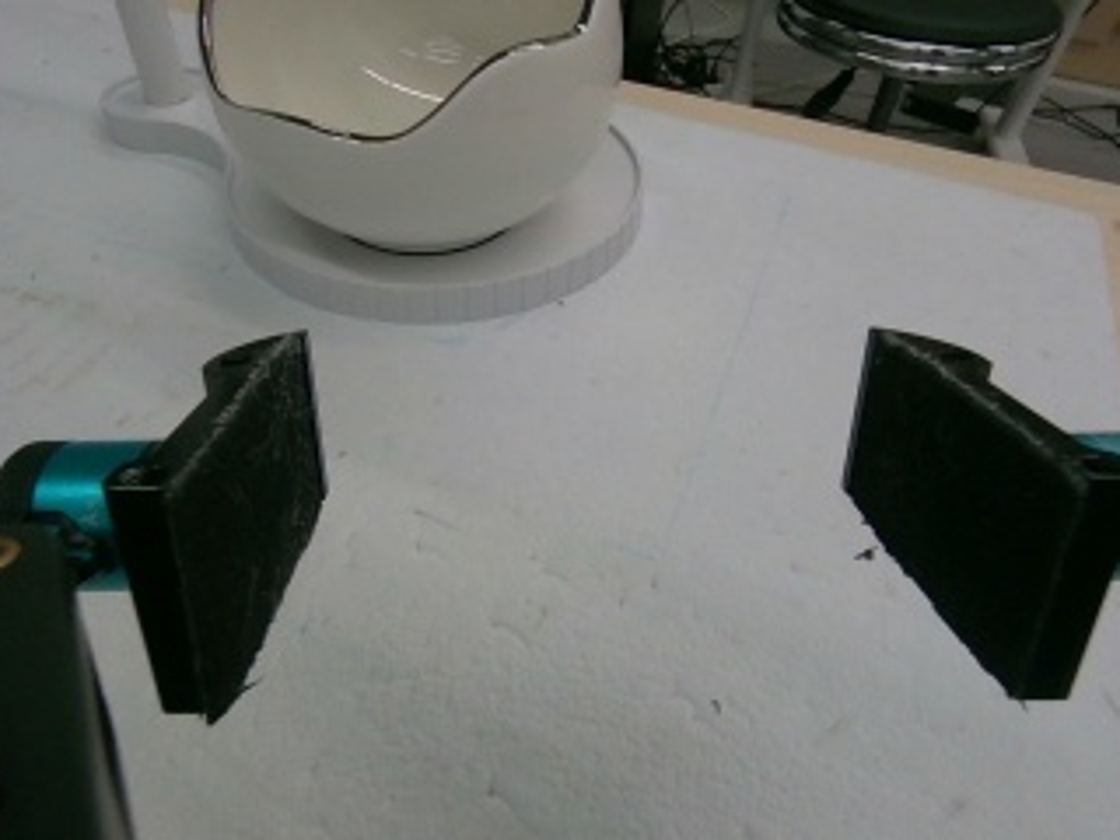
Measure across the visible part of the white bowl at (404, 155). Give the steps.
Real size ≈ 11.8 cm
Opposite edges: (222, 126), (607, 126)
Size in pixels = 607 - 222 = 385 px
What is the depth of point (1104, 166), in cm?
179.6
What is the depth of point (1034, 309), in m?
0.276
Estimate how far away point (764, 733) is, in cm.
16.7
